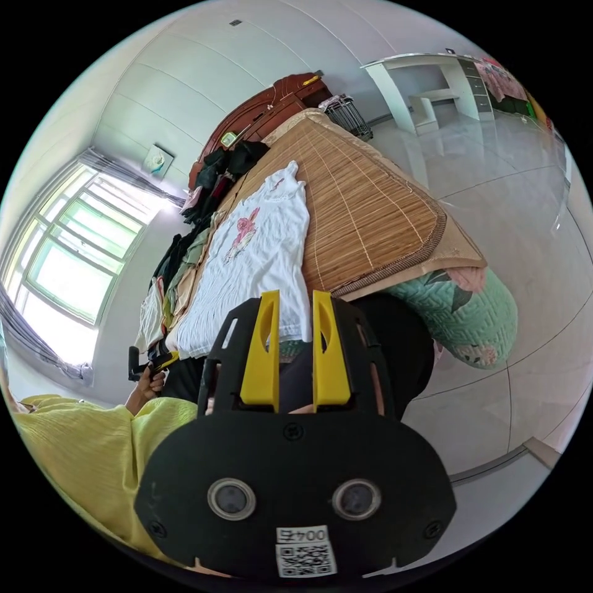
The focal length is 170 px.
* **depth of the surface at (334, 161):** 412 mm
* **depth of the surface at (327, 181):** 382 mm
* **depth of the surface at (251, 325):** 88 mm
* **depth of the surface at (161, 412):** 233 mm
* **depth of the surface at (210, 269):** 668 mm
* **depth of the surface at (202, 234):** 928 mm
